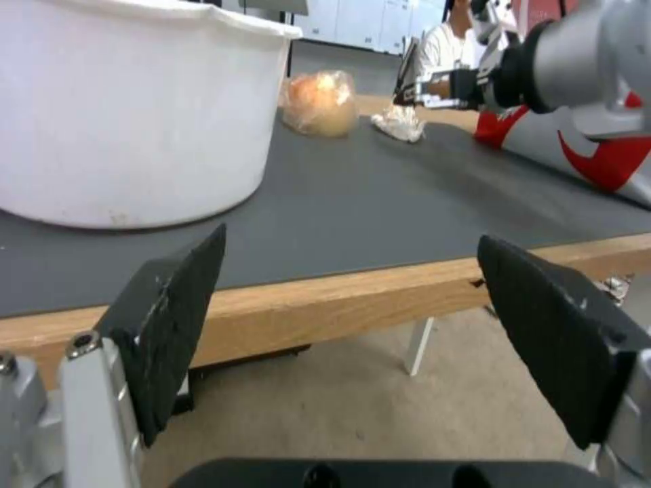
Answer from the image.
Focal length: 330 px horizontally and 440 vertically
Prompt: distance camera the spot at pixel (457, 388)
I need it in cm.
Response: Around 129.4 cm.

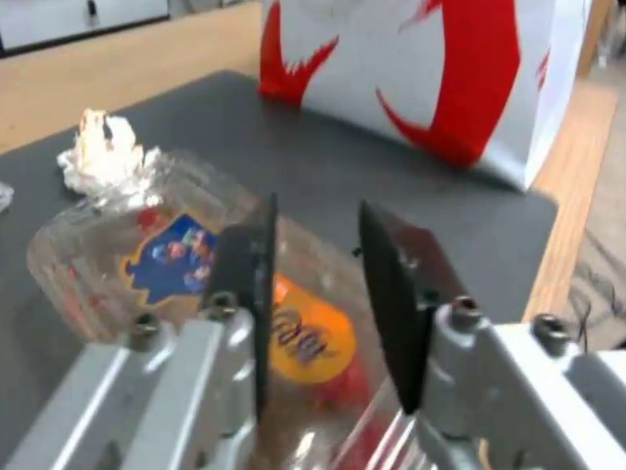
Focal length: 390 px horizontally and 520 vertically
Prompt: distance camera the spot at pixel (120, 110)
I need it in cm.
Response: Around 39.5 cm.

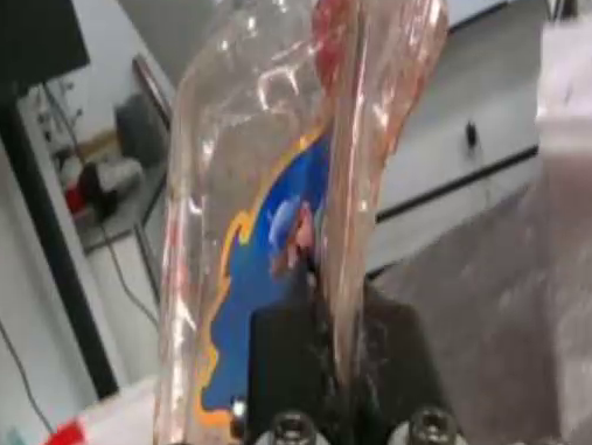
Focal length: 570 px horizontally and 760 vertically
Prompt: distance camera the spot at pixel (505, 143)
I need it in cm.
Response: Around 306.4 cm.

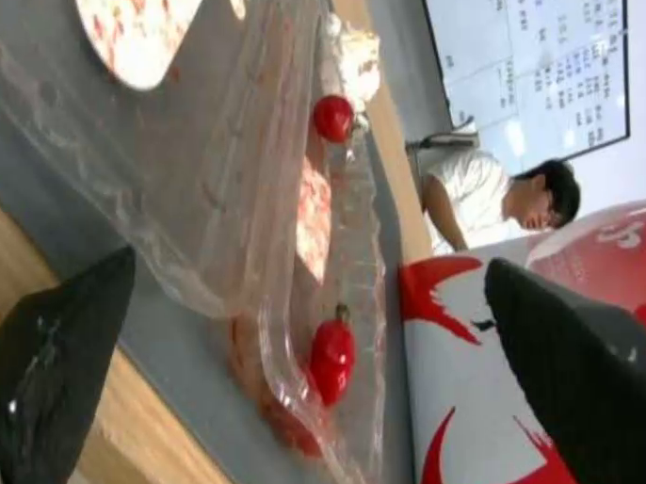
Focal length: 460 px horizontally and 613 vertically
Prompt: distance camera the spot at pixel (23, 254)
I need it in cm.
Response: Around 9.6 cm.

